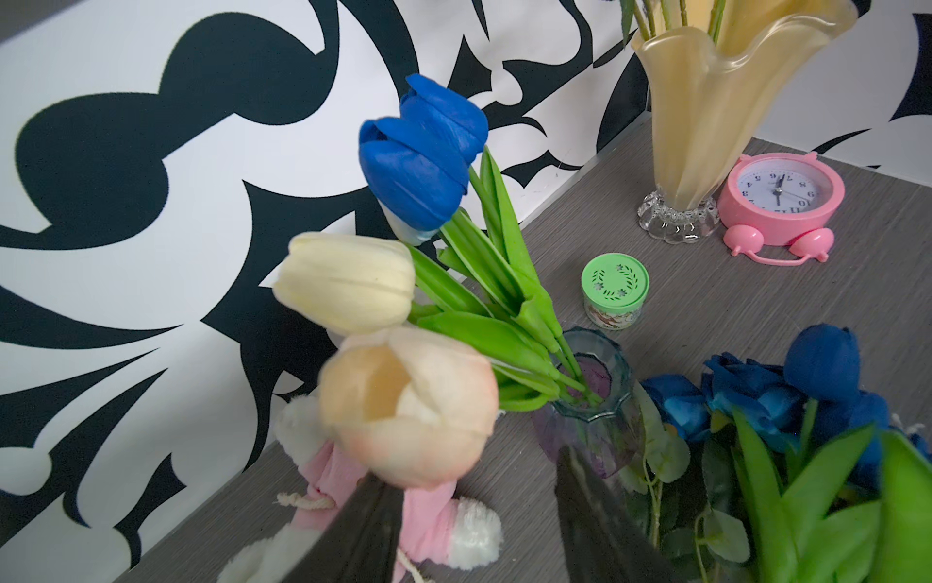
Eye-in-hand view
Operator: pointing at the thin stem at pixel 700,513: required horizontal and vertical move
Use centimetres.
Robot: 17.2 cm right, then 17.3 cm down
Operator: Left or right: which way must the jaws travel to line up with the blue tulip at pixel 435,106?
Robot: left
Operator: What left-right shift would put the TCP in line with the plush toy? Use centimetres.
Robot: 1.9 cm left
